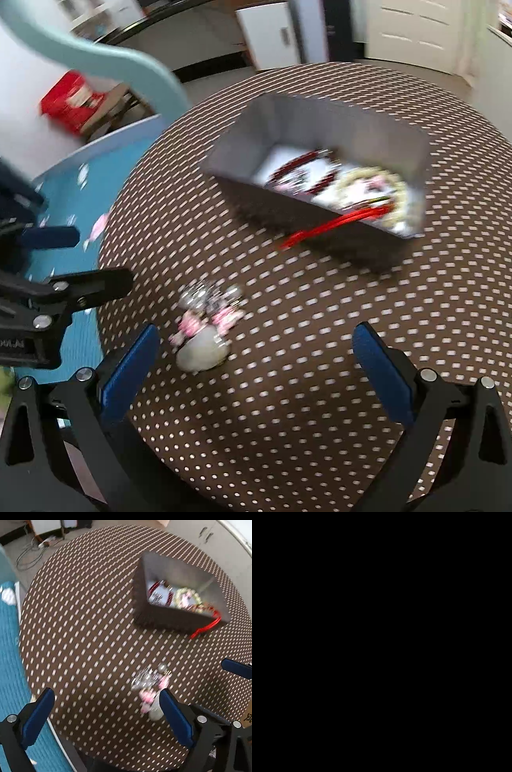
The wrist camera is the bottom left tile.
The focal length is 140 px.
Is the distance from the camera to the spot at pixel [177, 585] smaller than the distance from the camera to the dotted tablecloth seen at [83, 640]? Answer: no
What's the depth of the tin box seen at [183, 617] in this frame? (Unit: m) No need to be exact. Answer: 0.17
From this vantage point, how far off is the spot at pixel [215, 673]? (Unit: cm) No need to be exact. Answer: 22
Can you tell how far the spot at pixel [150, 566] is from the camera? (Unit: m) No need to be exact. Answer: 0.19
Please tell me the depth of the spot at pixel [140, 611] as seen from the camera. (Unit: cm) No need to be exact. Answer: 17
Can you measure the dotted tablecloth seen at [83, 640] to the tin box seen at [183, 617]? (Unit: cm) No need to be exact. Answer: 13
